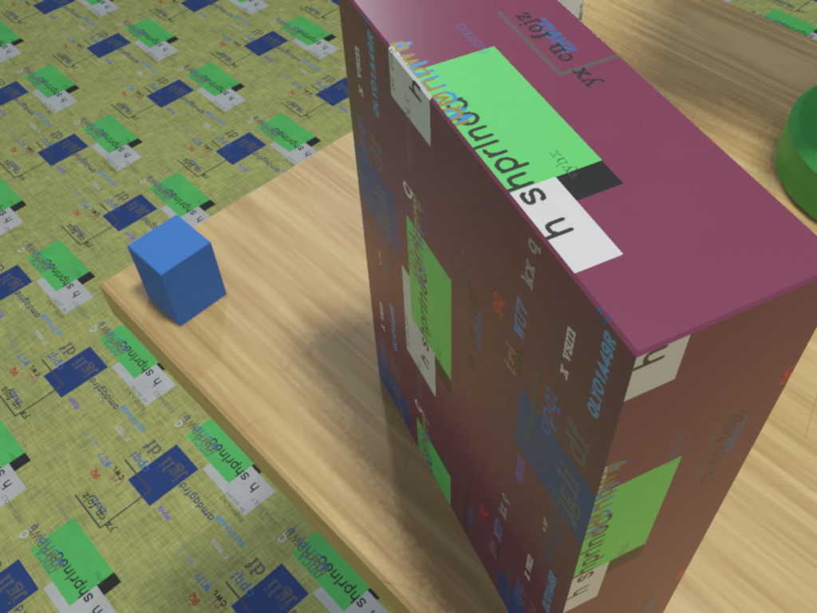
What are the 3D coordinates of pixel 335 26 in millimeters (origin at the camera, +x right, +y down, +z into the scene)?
(-189, -722, 2209)

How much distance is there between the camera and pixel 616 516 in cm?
24.5

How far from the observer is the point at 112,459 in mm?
1418

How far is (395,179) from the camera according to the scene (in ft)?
0.965

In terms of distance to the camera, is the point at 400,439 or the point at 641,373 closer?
the point at 641,373

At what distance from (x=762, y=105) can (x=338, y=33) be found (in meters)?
1.758

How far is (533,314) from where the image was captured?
0.223 meters

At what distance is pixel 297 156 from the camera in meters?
1.890

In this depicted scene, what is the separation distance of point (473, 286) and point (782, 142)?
355mm

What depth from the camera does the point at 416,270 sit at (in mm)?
309

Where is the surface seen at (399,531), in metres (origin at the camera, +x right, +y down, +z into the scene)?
(-0.004, 0.103, 0.393)

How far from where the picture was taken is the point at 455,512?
0.395 m

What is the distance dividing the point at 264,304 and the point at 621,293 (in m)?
0.320

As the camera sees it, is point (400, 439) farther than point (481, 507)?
Yes

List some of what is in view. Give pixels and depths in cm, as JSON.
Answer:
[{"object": "block", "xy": [178, 269], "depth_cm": 44.8}]

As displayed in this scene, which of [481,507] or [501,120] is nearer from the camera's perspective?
[501,120]

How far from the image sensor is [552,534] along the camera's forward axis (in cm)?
27.3

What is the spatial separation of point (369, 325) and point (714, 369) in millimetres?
285
